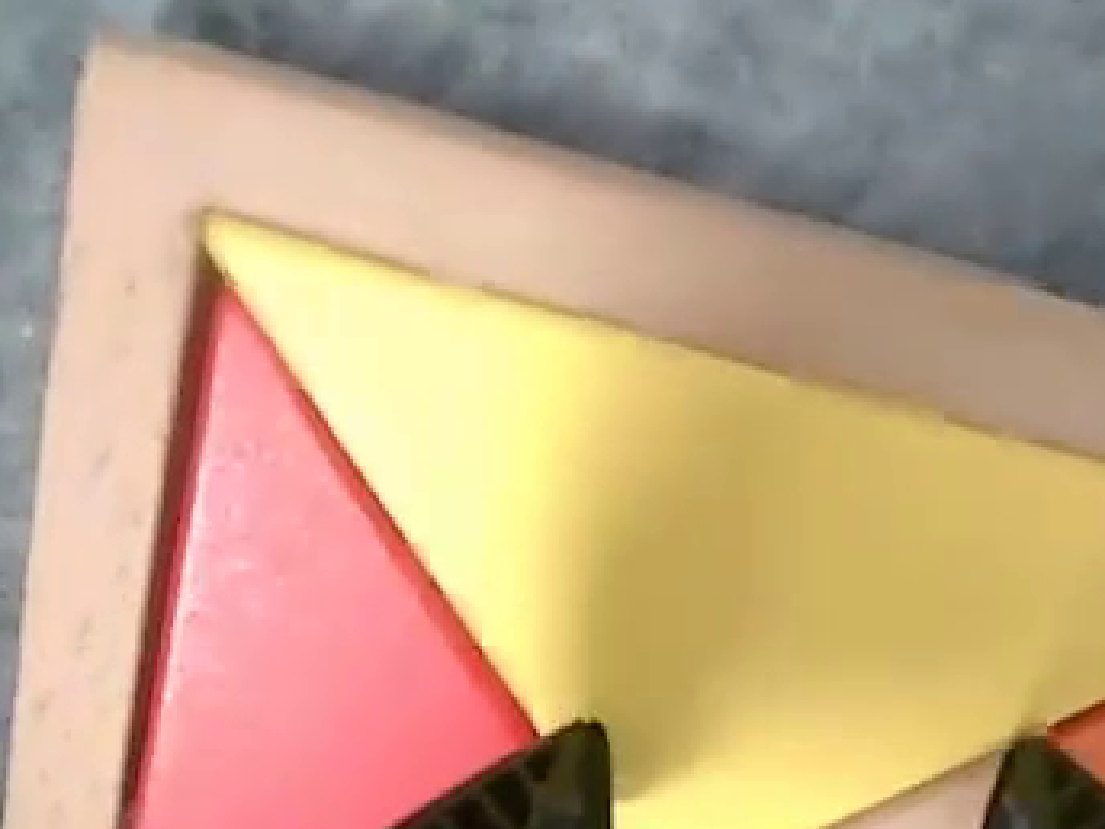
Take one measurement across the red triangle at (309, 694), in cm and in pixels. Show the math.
Physical size: about 3.2 cm
Opposite edges: (159, 671), (531, 728)
Apparent size = sqrt((531 - 159)^2 + (728 - 671)^2) = 376 px
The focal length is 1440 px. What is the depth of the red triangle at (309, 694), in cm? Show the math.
Distance = focal length * physical size / apparent size = 1440 * 3.2 / 376 = 12.3 cm
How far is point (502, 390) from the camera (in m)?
0.114
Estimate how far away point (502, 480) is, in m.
0.117
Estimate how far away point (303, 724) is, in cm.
12.8
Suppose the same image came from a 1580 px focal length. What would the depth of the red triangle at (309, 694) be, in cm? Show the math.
Distance = focal length * physical size / apparent size = 1580 * 3.2 / 376 = 13.4 cm
